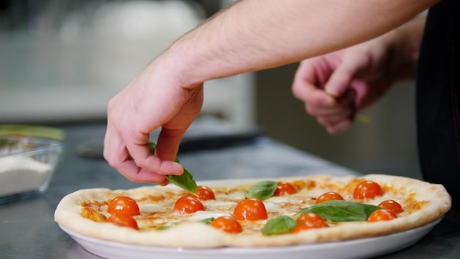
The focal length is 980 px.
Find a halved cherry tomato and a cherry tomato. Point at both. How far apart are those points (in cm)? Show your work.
Halved cherry tomato: pixel (123, 206), depth ≈ 81.1 cm
Cherry tomato: pixel (250, 210), depth ≈ 77.9 cm
Offset in the image plane ≈ 10.5 cm
Depth offset = 81.1 − 77.9 = 3.2 cm
Total distance = √(offset in the image plane² + depth offset²) = √(10.5² + 3.2²) = 11.0 cm
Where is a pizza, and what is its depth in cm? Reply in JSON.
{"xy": [254, 210], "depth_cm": 77.9}
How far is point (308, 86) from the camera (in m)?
1.096
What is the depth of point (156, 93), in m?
0.768
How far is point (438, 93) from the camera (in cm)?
93.4
